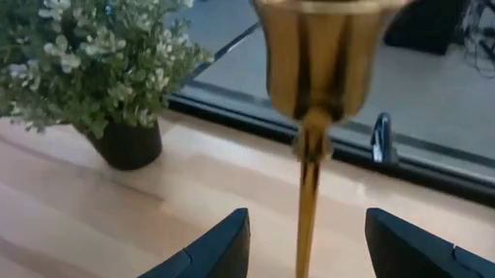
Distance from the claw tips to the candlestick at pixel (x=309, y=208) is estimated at 0.3 inches.
